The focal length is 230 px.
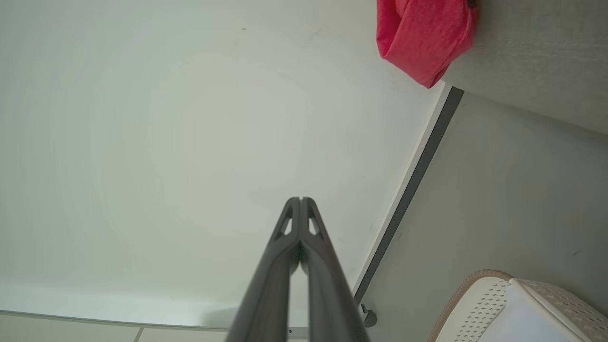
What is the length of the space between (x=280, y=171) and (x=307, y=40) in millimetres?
348

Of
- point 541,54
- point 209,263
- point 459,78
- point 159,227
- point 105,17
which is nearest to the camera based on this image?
point 541,54

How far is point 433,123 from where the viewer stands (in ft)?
2.13

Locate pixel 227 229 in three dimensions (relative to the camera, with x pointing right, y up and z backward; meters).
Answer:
(-0.267, -0.143, -0.811)

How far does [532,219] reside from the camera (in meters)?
0.43

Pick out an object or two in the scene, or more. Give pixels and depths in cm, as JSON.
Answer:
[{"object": "clothing", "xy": [417, 37], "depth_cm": 18.9}, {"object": "seat", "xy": [531, 57], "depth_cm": 17.1}, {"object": "basket", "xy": [474, 278], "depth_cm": 38.3}]

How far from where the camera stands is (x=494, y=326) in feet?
1.39

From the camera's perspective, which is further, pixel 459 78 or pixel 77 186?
pixel 77 186

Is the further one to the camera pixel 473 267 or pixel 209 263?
pixel 209 263

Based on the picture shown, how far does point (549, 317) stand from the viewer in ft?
0.87

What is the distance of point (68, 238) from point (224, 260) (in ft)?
1.79

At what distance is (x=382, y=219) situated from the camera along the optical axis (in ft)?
2.76

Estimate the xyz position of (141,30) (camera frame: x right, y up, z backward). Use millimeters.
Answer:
(-363, 352, -499)

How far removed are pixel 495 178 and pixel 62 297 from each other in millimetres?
1612

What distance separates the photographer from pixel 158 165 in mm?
669

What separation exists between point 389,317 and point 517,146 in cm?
69.5

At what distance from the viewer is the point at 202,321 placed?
108.7 cm

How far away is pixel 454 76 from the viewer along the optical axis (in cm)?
29.6
